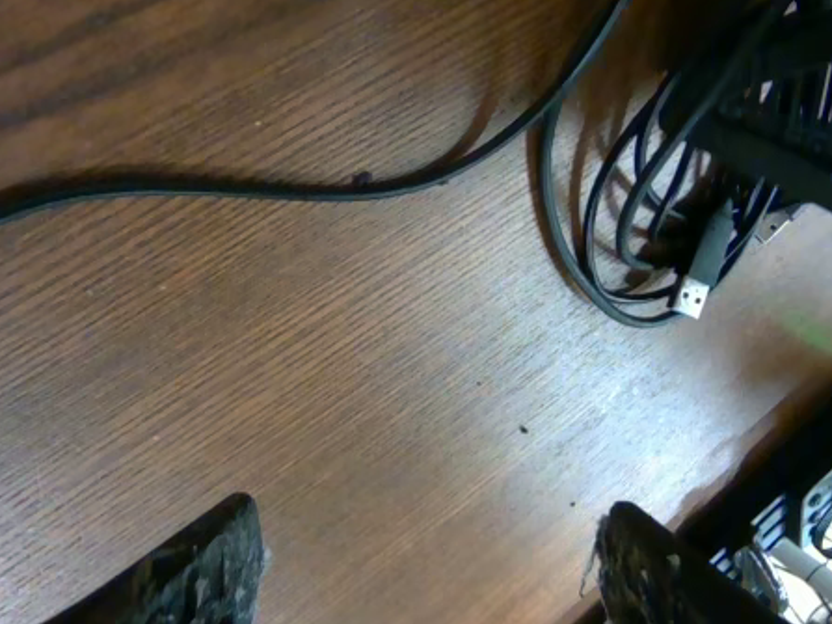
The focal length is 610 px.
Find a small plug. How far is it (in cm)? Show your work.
Pixel: (697, 280)
Edges: (681, 313), (733, 210)
Apparent span = √((733 − 681)² + (313 − 210)²) = 115 px
Physical span ≈ 4.1 cm
Depth = focal length × physical span / apparent span = 610 × 4.1 / 115 = 21.7 cm
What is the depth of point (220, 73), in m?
0.125
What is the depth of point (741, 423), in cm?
32.0
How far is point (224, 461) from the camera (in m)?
0.166
